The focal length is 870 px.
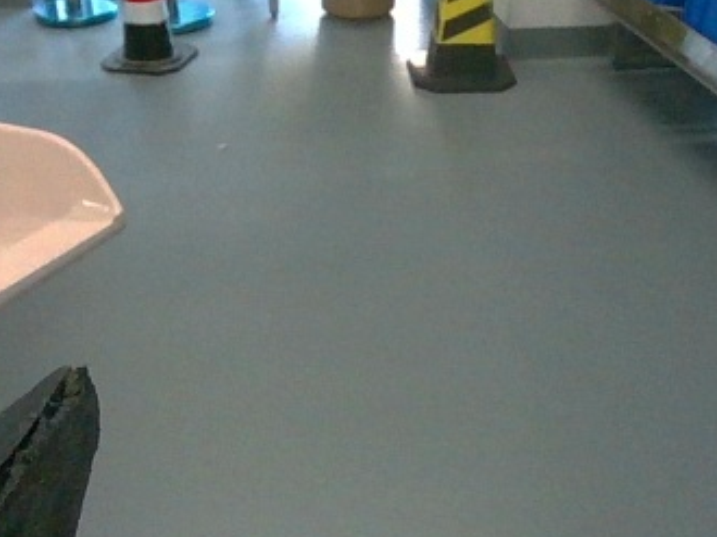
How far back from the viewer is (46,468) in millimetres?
87

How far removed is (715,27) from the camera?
203.4 cm

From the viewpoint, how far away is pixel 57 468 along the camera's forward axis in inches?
3.51

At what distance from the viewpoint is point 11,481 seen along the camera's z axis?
0.265 ft

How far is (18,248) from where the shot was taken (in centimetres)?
26.4
